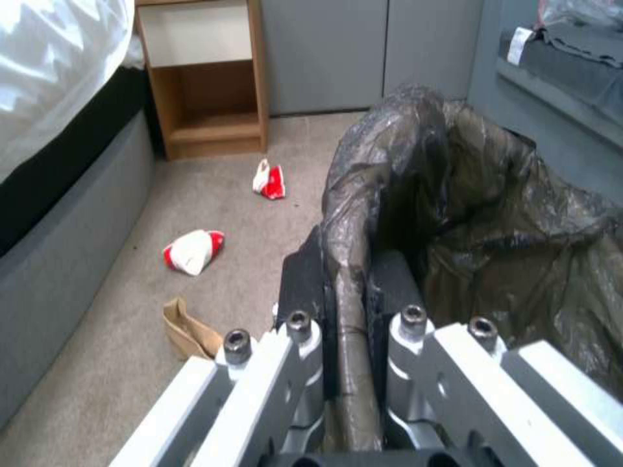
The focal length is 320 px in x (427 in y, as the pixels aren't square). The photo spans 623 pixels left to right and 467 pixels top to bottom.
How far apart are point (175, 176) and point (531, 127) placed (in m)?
1.283

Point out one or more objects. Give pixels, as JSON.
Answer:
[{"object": "bin", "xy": [493, 215]}]

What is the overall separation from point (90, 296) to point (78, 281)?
49 millimetres

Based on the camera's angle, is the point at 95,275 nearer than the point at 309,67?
Yes

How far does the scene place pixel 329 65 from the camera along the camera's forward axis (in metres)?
1.450

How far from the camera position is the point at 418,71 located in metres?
1.459

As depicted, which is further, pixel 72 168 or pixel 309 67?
pixel 309 67

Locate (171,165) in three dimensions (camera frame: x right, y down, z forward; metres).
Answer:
(-0.550, -0.211, 1.261)

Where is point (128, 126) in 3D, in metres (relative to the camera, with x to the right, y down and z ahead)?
(-0.587, -0.268, 1.025)

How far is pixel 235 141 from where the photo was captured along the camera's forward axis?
131.0 centimetres

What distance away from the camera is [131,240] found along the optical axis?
95.4 cm

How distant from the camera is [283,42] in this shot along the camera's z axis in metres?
1.399

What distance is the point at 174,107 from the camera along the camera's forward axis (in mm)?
1305

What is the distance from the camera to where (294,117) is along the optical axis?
1547 mm

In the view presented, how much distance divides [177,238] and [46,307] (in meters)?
0.349

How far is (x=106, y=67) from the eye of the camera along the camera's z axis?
2.617 feet

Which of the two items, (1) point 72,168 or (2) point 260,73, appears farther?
(2) point 260,73

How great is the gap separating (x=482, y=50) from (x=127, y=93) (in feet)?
4.557
